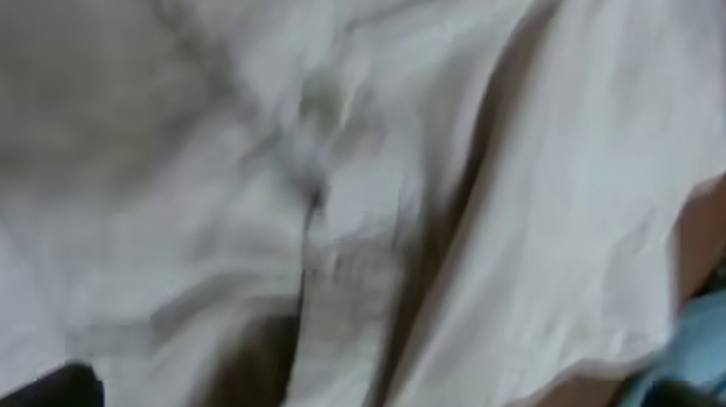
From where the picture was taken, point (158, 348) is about 0.218 m away.
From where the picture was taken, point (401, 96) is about 0.231 m away.
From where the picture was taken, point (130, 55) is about 0.159 m away.
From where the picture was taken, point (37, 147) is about 0.156 m away.
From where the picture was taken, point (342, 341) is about 0.287 m away.
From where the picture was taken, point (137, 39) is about 0.158 m away.
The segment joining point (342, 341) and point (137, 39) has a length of 0.180 m.
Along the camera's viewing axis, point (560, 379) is 0.530 m out.
